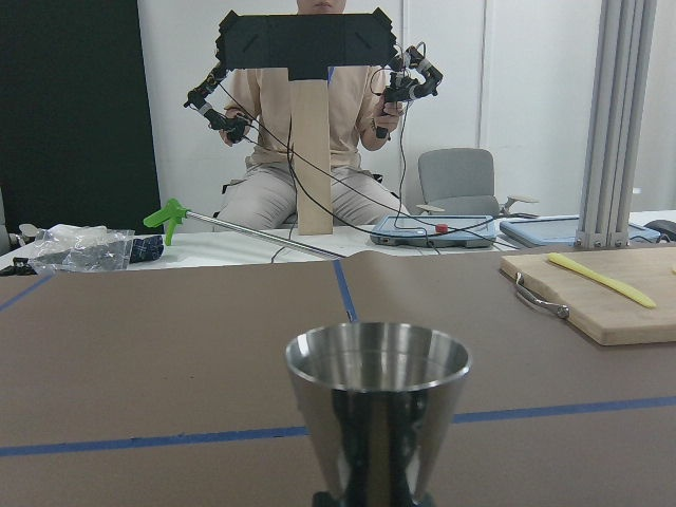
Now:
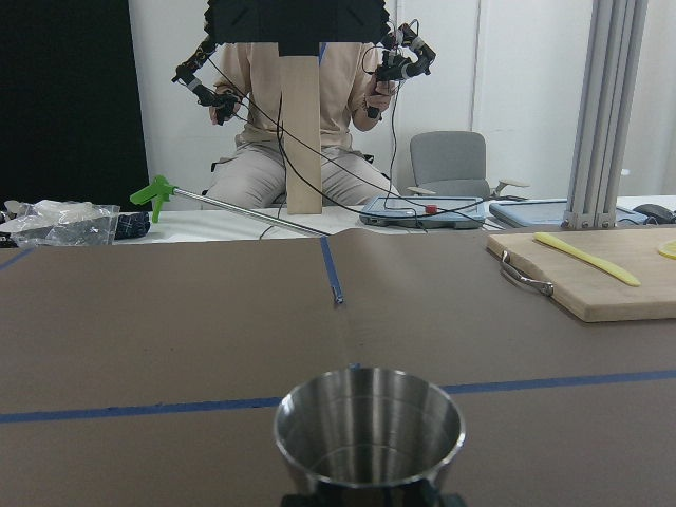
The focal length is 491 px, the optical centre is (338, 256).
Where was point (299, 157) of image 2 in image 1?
[309, 178]
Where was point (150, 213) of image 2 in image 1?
[163, 236]
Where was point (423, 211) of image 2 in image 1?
[433, 231]
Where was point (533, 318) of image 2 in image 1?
[550, 342]
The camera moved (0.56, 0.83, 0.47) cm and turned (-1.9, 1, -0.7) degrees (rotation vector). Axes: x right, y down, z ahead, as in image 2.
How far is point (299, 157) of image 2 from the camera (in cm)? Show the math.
Same point in image 1: (309, 178)
Lens distortion: small
Corrected for the turn = (309, 178) rotated by (1.9, -1, 0.7) degrees = (301, 161)
Disparity in y = 161 − 157 = 4 px, too small to triangulate
Depth ≈ 99.0 cm
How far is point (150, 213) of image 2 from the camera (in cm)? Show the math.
Same point in image 1: (163, 236)
Lens distortion: small
Corrected for the turn = (163, 236) rotated by (1.9, -1, 0.7) degrees = (153, 217)
Disparity in y = 217 − 213 = 4 px, too small to triangulate
Depth ≈ 91.2 cm
